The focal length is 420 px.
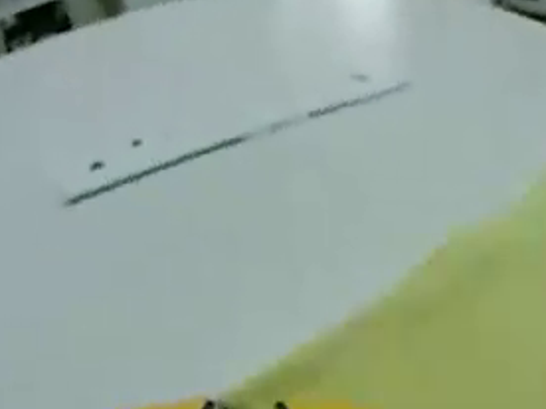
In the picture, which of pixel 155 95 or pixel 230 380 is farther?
pixel 155 95

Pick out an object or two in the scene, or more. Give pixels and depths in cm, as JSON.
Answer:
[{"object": "garment", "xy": [545, 352], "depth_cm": 13.4}]

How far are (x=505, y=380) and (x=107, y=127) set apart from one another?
0.320 m

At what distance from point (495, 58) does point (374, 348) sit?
40.3 cm

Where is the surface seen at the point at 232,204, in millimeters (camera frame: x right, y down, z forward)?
(-22, 0, 228)

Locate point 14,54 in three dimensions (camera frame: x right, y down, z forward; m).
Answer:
(-0.466, -0.284, 0.630)

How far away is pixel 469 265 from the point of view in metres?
0.175

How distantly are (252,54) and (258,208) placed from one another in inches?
10.36

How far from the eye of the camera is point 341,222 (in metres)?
0.210

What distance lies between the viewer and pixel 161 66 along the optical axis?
0.431m

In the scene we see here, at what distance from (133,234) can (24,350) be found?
0.085 meters

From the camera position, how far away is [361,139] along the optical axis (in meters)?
0.274

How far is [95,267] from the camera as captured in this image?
0.639 ft

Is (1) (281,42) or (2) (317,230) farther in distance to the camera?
(1) (281,42)

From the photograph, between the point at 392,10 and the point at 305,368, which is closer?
the point at 305,368

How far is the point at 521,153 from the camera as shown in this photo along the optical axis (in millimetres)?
252

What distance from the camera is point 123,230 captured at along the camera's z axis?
21.6 centimetres

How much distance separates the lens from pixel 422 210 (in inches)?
8.38
